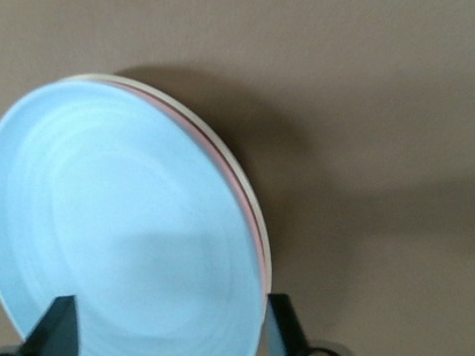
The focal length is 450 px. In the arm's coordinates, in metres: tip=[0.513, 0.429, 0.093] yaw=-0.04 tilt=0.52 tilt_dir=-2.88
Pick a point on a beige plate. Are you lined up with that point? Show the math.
Beige plate: at (257, 209)
Going straight down, the gripper lands at: (239, 241)
Offset right in the picture ≈ 0.007 m
Offset up in the picture ≈ 0.016 m
Picture right, in the arm's axes = (cos(yaw), sin(yaw)) = (cos(-0.04), sin(-0.04)) = (0.999, -0.040)
Picture up, in the arm's axes = (-sin(yaw), cos(yaw)) = (0.040, 0.999)
Move = offset right * picture right + offset up * picture up = 0.007 * (0.999, -0.040) + 0.016 * (0.040, 0.999) = (0.008, 0.016) m
Target = tip + move = (0.513, 0.429) + (0.008, 0.016) = (0.521, 0.445) m
Length of the move = sqrt(0.008^2 + 0.016^2) = 0.018 m
Lined up (within 0.02 m)? 0.018 < 0.02, so yes
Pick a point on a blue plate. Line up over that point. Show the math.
Blue plate: at (118, 241)
Going straight down, the gripper lands at: (239, 241)
Offset right in the picture ≈ -0.075 m
Offset up in the picture ≈ -0.016 m
Picture right, in the arm's axes = (cos(yaw), sin(yaw)) = (cos(-0.04), sin(-0.04)) = (0.999, -0.040)
Picture up, in the arm's axes = (-sin(yaw), cos(yaw)) = (0.040, 0.999)
Move = offset right * picture right + offset up * picture up = -0.075 * (0.999, -0.040) + (-0.016) * (0.040, 0.999) = (-0.076, -0.013) m
Target = tip + move = (0.513, 0.429) + (-0.076, -0.013) = (0.437, 0.416) m
Length of the move = sqrt((-0.076)^2 + (-0.013)^2) = 0.077 m
Lined up to begin with (within 0.02 m)? 0.077 >= 0.02, so no
